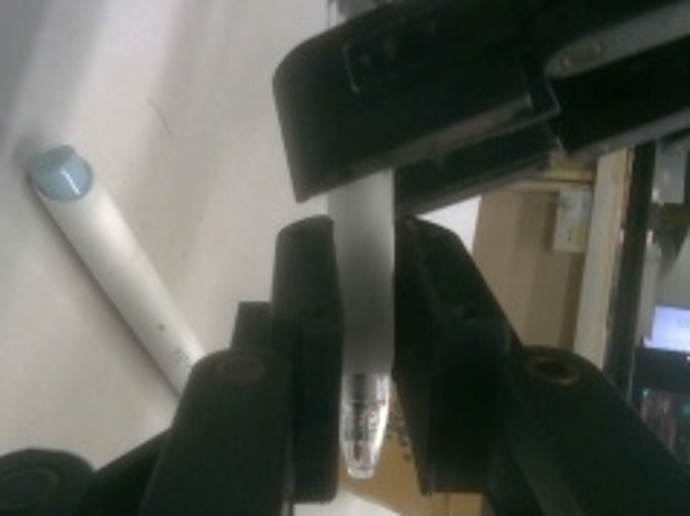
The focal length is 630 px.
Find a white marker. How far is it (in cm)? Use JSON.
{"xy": [79, 204], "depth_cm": 13.3}
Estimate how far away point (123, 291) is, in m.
0.150
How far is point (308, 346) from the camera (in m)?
0.069
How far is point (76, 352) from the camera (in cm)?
15.0
